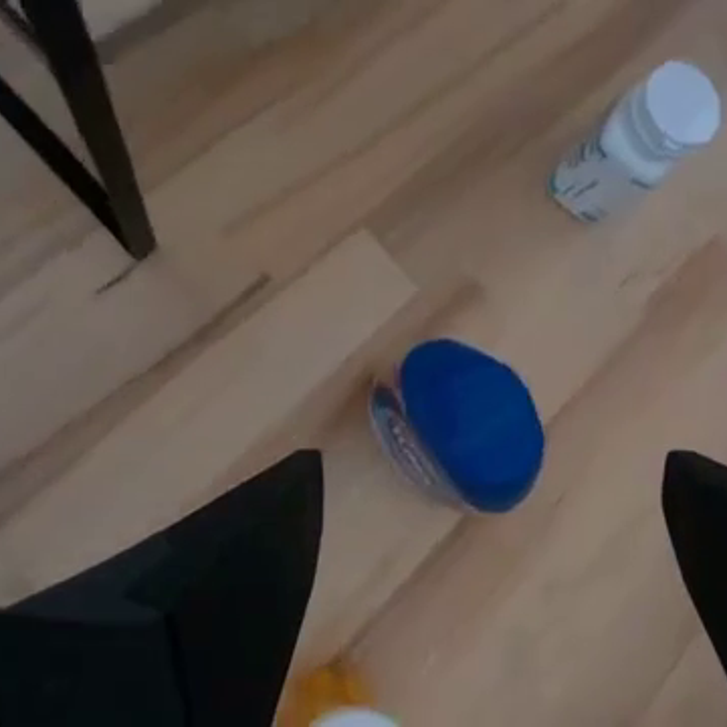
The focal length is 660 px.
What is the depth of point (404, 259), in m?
0.321
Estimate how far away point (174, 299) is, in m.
0.285
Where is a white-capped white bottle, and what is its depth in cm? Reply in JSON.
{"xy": [665, 120], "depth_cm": 27.7}
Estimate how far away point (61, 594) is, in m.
0.060
